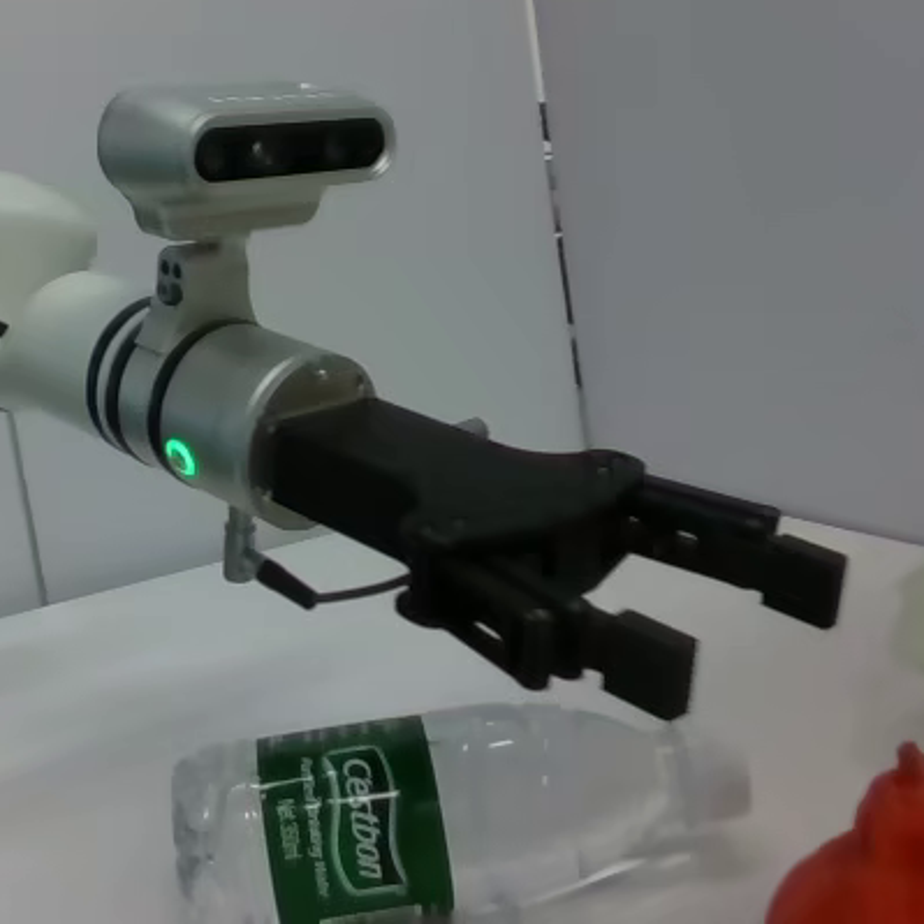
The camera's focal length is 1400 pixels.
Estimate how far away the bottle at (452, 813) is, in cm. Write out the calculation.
Physical size ≈ 17.7 cm
Endpoints: (174, 818), (746, 808)
Size in the image = √((746 − 174)² + (818 − 808)²) = 572 px
Distance = focal length × physical size ÷ size in the image = 1400 × 17.7 ÷ 572 = 43.3 cm
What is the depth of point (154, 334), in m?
0.461
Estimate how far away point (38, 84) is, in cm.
86.2
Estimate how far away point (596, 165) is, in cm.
93.5
